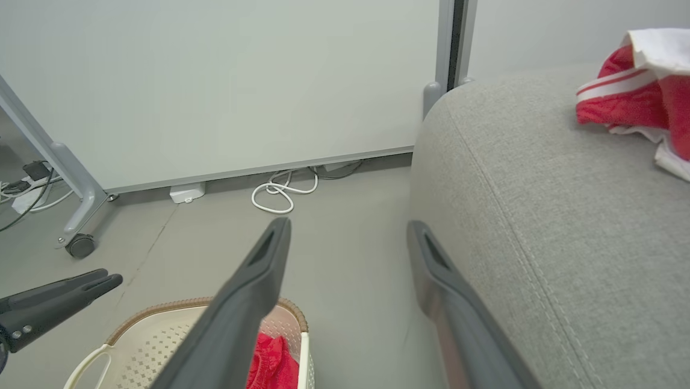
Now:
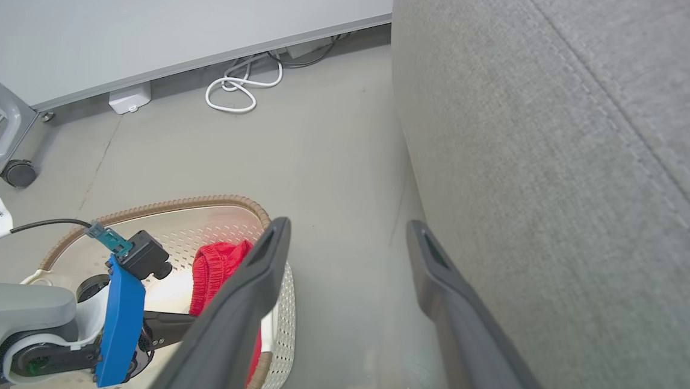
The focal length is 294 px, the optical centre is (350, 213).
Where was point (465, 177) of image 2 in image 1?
hidden
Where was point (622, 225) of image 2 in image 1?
[551, 371]
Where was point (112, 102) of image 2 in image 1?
[172, 193]
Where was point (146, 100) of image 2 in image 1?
[200, 194]
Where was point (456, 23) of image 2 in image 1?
[457, 203]
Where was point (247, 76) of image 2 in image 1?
[287, 182]
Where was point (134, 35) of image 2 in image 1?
[205, 147]
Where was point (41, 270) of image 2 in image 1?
[106, 345]
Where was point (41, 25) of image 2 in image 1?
[134, 133]
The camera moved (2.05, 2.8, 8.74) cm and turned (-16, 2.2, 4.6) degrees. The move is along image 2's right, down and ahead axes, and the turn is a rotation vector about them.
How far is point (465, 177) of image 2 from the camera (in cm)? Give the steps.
In image 1: hidden, so can't triangulate
Depth by eye: about 18.4 cm
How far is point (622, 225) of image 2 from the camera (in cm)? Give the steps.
In image 1: (551, 371)
Lens distortion: too large to triangulate
Depth by eye: about 9.5 cm
